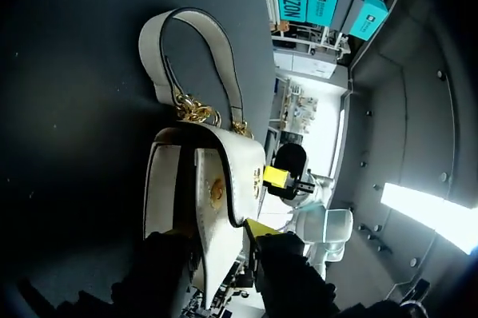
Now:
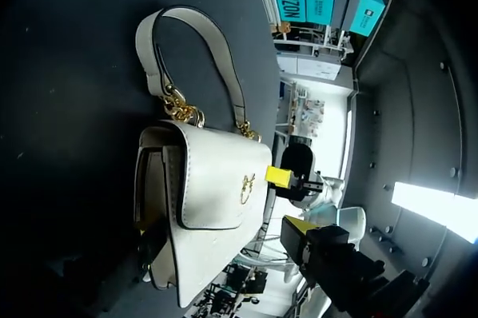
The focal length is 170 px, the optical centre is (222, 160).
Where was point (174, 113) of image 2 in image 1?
moved
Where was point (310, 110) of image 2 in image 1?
[303, 107]
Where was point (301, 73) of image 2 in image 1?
[296, 70]
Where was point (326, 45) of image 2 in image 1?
[323, 44]
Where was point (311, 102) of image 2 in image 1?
[304, 99]
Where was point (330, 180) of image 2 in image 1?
[320, 178]
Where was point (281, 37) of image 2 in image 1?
[278, 34]
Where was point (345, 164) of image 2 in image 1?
[336, 163]
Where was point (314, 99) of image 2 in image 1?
[307, 96]
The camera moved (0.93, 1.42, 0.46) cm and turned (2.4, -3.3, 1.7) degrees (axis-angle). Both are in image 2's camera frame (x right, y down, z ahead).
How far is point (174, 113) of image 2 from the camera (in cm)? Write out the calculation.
Match in image 1: it moved, so can't triangulate
Estimated depth ~ 10.4 cm
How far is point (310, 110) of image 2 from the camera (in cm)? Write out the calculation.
Match in image 1: (303, 107)
Lens distortion: too large to triangulate
Estimated depth ~ 463.9 cm
